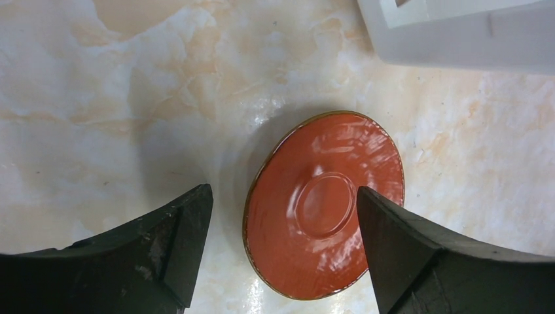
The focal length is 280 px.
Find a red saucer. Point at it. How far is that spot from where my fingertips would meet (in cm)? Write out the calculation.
Where the fingertips would meet: pixel (282, 193), depth ≈ 14.9 cm
Red saucer: pixel (336, 155), depth ≈ 17.2 cm
Forward = object depth − fingertip depth = 17.2 − 14.9 = 2.3 cm
Right of the fingertips ≈ 3.3 cm
Down from the fingertips ≈ -2.0 cm
Distance = √(forward² + right² + down²) = √(2.3² + 3.3² + (-2.0)²) = 4.5 cm
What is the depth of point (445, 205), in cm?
25.5
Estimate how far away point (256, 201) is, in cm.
14.7
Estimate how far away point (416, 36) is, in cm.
12.8
